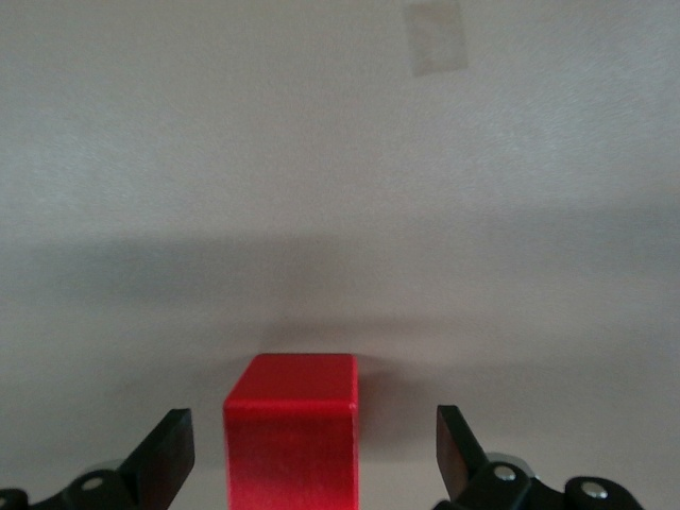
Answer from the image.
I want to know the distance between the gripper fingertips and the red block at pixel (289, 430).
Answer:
~2.0 cm
